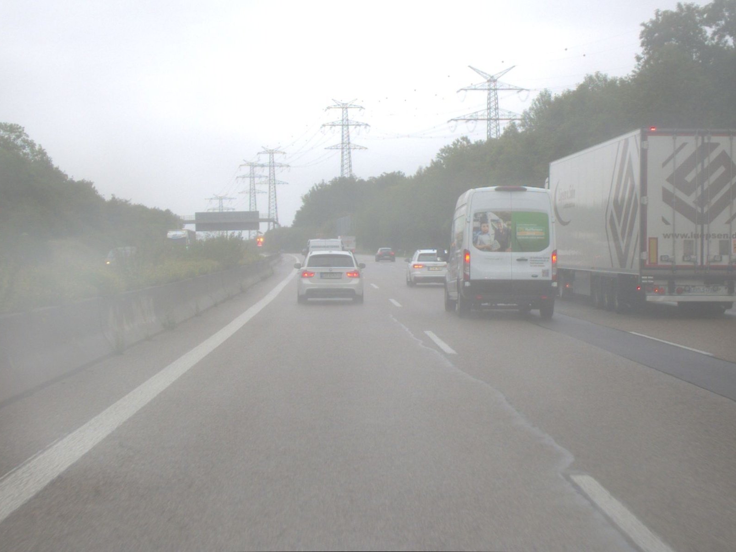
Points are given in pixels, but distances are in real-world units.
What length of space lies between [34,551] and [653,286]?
25.2 meters

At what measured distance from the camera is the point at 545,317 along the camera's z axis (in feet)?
104

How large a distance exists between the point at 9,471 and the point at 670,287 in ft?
74.8

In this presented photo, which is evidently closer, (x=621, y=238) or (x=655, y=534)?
(x=655, y=534)

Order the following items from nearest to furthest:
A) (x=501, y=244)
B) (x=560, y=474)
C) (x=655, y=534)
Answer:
(x=655, y=534) → (x=560, y=474) → (x=501, y=244)

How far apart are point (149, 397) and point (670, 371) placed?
1796 cm

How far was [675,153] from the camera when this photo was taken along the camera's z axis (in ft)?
104

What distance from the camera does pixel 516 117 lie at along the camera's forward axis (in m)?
32.0

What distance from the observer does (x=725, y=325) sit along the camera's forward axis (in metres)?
32.0

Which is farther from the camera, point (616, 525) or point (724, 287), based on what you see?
point (724, 287)

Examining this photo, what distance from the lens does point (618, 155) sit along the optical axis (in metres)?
32.1

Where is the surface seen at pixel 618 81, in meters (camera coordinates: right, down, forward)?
(5.05, -3.91, 31.91)

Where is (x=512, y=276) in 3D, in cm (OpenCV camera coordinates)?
(287, 1, 3121)

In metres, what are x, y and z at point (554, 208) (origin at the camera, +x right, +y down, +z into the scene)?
(3.71, -1.33, 31.38)

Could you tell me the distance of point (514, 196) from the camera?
3138cm

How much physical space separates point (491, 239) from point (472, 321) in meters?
1.67

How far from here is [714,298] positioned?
32.0 m

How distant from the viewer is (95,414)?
14281 millimetres

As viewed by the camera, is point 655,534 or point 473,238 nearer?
point 655,534

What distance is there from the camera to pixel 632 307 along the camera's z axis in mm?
32091

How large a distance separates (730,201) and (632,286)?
2.61m

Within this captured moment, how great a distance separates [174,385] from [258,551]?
942 centimetres

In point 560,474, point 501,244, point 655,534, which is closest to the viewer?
point 655,534
